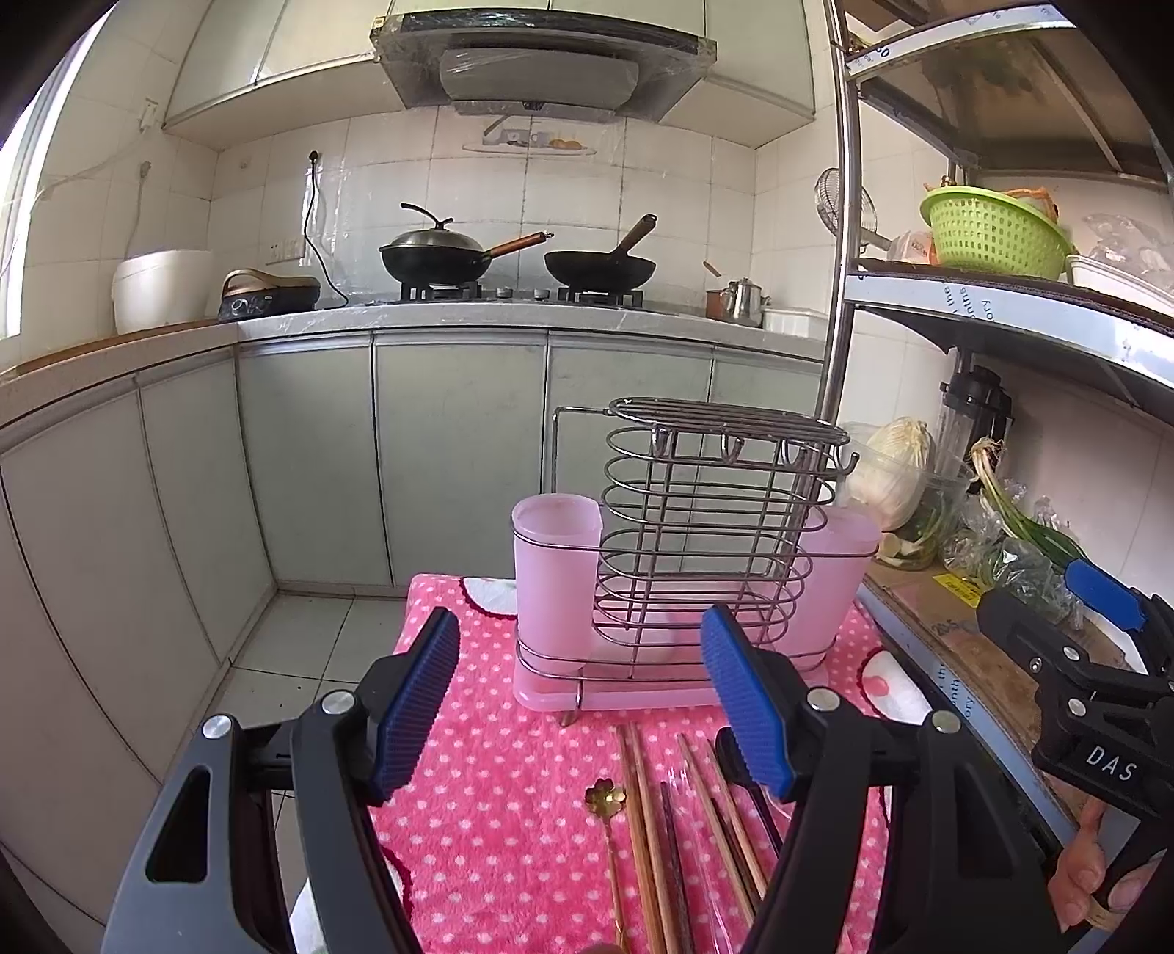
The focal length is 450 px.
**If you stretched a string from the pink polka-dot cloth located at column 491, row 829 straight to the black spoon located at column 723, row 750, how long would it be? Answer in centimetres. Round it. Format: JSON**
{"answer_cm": 18}

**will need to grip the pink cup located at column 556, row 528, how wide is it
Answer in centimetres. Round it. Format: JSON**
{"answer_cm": 5}

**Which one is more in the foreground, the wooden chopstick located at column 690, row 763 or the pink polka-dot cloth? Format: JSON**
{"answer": "pink polka-dot cloth"}

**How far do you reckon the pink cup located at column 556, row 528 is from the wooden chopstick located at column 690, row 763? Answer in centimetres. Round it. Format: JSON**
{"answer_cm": 20}

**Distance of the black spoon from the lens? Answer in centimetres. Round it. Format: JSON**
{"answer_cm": 29}

